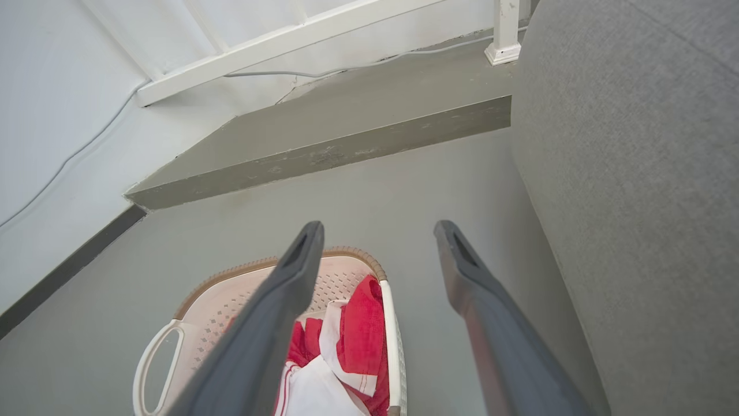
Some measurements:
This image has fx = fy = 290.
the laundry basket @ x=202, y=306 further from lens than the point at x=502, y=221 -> no
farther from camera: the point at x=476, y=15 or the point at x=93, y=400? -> the point at x=476, y=15
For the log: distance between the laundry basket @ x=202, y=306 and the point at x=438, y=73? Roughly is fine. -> 25 inches
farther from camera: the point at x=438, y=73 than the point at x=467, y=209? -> yes
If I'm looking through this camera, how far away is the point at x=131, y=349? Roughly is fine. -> 21 inches
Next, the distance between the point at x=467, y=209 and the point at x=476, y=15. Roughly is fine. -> 22 inches
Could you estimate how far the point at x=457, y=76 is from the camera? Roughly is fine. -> 24 inches
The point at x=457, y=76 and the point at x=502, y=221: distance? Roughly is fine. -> 14 inches
